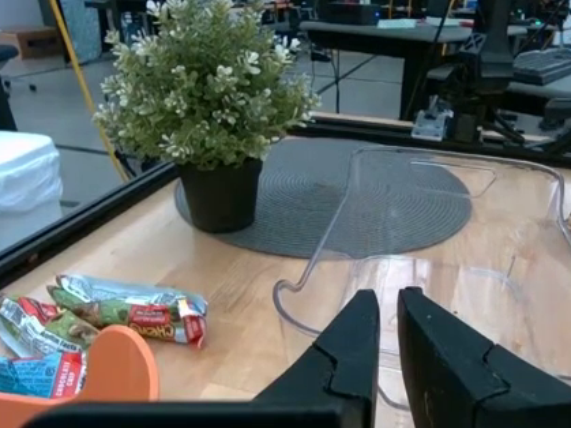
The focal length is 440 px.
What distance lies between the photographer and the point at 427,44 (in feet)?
3.860

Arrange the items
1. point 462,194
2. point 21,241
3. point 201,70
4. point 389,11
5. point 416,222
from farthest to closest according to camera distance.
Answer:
point 389,11 > point 462,194 > point 416,222 > point 21,241 > point 201,70

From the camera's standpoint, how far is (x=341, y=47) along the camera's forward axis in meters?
1.377

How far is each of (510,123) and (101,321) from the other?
26.87 inches

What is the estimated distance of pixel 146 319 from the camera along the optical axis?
1.082ft

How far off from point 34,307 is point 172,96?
0.187 m

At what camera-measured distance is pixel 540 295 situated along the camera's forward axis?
36.9 centimetres

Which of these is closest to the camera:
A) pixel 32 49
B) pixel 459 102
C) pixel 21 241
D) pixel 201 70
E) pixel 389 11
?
pixel 201 70

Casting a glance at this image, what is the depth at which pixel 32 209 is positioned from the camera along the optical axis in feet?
5.249

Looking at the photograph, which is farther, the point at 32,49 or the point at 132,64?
the point at 32,49

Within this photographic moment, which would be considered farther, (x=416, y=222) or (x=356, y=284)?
(x=416, y=222)

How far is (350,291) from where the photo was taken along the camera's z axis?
0.384 metres

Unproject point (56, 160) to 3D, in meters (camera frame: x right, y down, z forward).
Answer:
(-0.804, -0.190, 1.684)

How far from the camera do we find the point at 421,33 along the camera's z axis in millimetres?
1193

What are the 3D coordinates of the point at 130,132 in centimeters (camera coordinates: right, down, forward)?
(-12.5, -6.6, 37.9)

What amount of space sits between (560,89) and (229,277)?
92.0 cm

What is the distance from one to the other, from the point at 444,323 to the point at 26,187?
172.4 centimetres

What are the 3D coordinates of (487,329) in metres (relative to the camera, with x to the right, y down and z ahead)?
(0.161, 0.092, 0.333)

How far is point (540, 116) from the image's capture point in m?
0.988

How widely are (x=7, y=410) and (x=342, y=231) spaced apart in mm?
338

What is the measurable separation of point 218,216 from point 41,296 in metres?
0.166

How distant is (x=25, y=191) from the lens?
61.52 inches

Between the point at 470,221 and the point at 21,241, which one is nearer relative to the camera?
the point at 21,241
